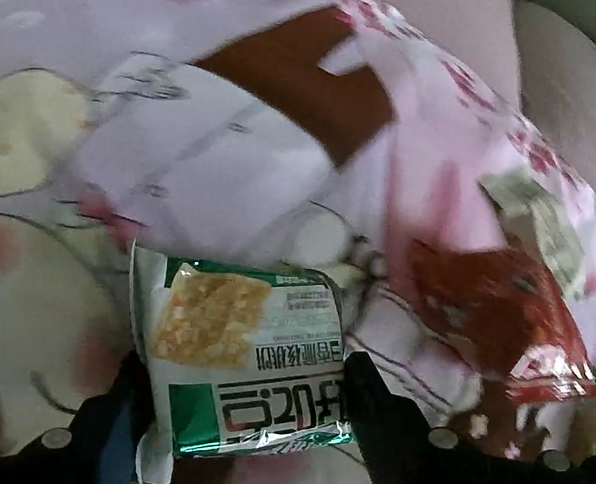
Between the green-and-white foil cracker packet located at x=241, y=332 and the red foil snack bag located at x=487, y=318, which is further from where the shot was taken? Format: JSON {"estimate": "red foil snack bag"}
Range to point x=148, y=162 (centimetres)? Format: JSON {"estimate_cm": 13.3}
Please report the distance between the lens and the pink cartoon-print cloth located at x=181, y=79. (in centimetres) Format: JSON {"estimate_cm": 15.4}
